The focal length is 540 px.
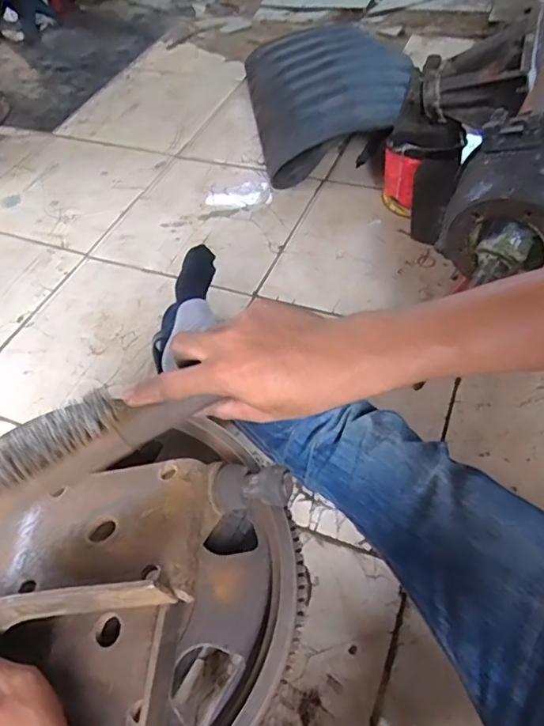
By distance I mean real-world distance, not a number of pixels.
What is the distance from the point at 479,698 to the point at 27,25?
2.217 m

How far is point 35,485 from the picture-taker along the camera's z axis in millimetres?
365

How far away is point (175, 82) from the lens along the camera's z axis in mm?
1630

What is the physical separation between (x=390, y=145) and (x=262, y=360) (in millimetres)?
892

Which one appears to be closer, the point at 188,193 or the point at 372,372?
the point at 372,372

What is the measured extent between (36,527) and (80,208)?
103.0 centimetres

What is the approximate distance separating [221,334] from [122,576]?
171mm

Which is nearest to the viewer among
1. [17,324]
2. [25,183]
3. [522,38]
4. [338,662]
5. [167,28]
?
[338,662]

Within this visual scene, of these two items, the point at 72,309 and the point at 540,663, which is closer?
the point at 540,663

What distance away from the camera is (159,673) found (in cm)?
33.7

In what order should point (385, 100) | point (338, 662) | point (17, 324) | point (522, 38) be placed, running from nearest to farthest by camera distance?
point (338, 662) → point (522, 38) → point (17, 324) → point (385, 100)

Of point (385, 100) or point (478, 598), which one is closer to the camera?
point (478, 598)

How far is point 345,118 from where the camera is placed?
115.5 centimetres

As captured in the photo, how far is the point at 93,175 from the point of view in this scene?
1348 millimetres

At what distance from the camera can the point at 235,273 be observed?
1117mm

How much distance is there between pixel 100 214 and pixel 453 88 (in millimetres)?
790

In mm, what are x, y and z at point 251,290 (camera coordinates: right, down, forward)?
(-41, -143, 1074)

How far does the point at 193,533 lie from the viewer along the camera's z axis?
37.5 cm

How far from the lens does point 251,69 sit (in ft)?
4.782

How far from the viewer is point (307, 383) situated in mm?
341

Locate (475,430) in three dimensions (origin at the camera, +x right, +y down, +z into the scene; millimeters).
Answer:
(312, 103, 832)

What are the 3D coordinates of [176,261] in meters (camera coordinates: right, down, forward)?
(-0.197, -0.210, 1.123)

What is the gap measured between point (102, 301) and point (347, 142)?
0.694 metres
